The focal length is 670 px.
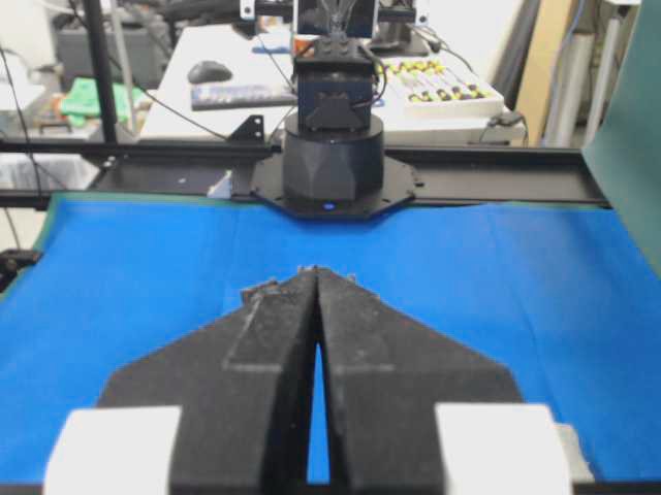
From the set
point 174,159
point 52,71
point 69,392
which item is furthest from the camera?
point 52,71

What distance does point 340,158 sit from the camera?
0.77 meters

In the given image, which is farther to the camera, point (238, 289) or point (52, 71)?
point (52, 71)

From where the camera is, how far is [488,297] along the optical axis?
2.183 ft

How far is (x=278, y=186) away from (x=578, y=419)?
0.45 m

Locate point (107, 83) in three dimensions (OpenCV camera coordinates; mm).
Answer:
(-313, -261, 961)

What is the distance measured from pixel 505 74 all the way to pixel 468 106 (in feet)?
5.96

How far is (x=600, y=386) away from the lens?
564 mm

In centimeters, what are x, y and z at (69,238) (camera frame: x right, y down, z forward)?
(-28.3, -2.9, 74.0)

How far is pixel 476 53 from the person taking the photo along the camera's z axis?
2.81 meters

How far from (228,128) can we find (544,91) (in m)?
2.17

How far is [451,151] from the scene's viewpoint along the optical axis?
3.082 feet

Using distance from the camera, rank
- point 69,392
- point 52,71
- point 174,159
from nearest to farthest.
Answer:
point 69,392 < point 174,159 < point 52,71

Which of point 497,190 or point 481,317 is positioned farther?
point 497,190

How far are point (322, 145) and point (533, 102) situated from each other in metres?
2.50

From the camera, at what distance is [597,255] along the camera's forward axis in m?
0.74

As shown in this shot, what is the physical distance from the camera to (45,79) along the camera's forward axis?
3124 mm

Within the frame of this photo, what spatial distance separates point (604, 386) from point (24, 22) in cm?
329.4

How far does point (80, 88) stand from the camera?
9.841 ft

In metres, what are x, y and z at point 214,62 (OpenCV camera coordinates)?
(-0.220, -0.397, 1.314)

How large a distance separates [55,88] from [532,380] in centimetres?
306.7

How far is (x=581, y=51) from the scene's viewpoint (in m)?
2.71

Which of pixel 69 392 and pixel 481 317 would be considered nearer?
pixel 69 392
